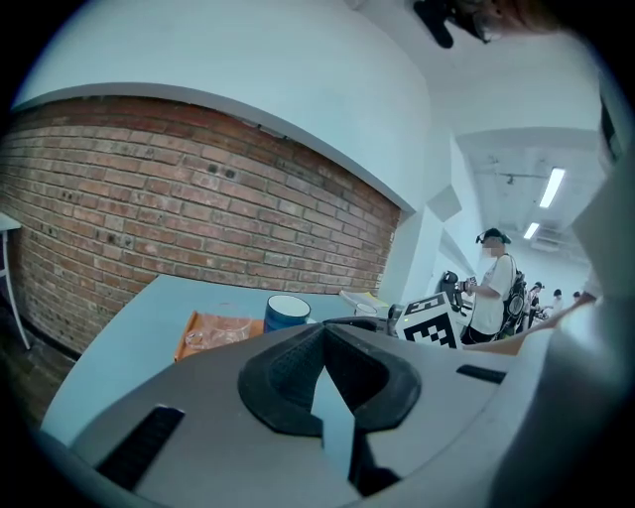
Camera-to-point at column 237, row 203 range (mm)? No need to be exact. Leave out the unit. 529
From the camera, how far is the point at column 390, row 279 (mm)? No need to be exact. Leave out the unit. 988
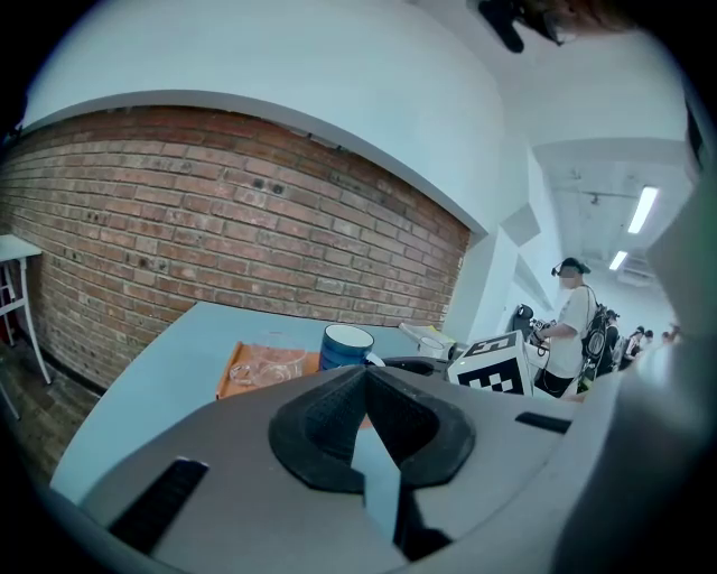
Camera-to-point at column 346, row 271 range (mm)? No need to be exact. Leave out the unit. 675
From the camera, how far is the point at column 441, row 370 (mm)? No need to be exact. Leave out the unit. 184
